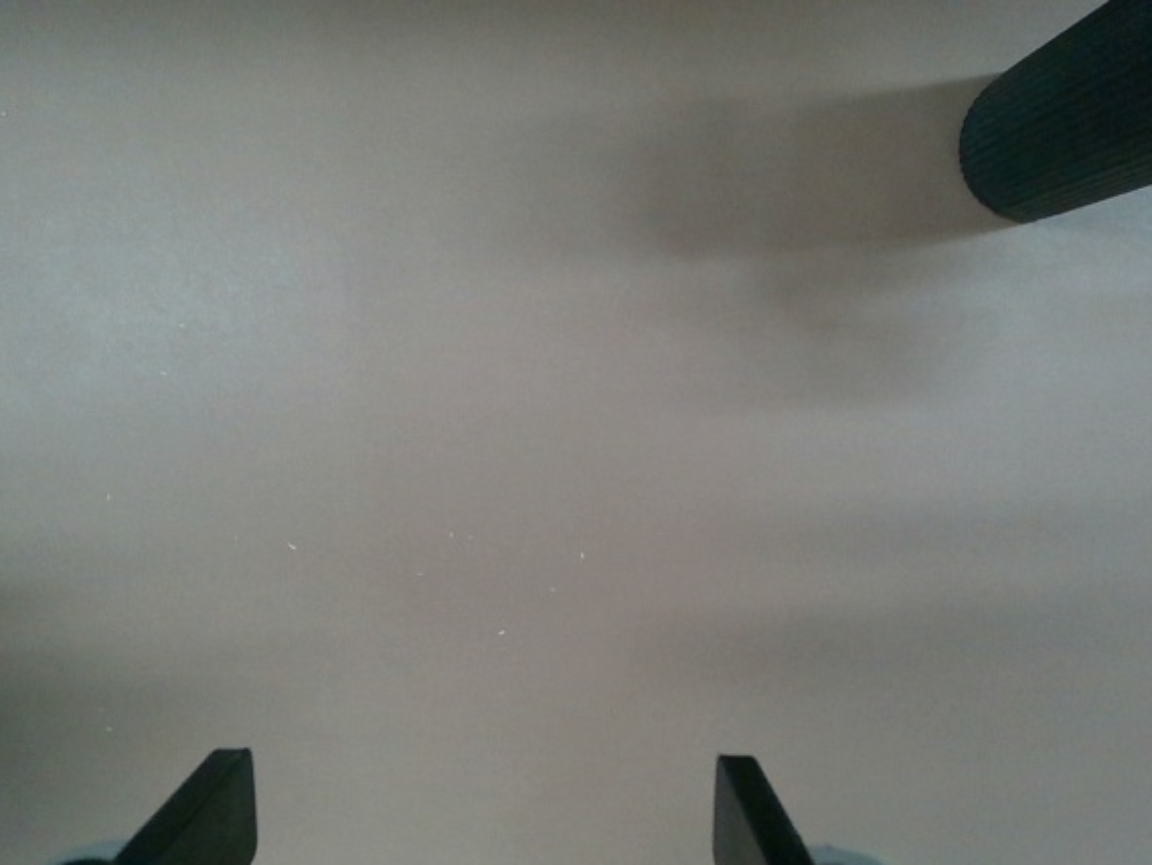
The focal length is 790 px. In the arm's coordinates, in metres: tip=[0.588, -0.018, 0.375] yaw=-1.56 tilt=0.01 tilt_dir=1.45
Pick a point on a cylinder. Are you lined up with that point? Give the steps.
Cylinder: pixel (1080, 126)
Spot straight below the gripper: (530, 514)
Gap right in the picture ~ 0.273 m
Gap up in the picture ~ 0.207 m
Picture right, in the arm's axes = (cos(yaw), sin(yaw)) = (cos(-1.56), sin(-1.56)) = (0.011, -1.000)
Picture up, in the arm's axes = (-sin(yaw), cos(yaw)) = (1.000, 0.011)
Move = gap right * picture right + gap up * picture up = 0.273 * (0.011, -1.000) + 0.207 * (1.000, 0.011) = (0.210, -0.271) m
New position = tip + move = (0.588, -0.018) + (0.210, -0.271) = (0.798, -0.289) m
Length of the move = sqrt(0.210**2 + (-0.271)**2) = 0.343 m
Lined up (within 0.02 m)? 0.343 >= 0.02, so no
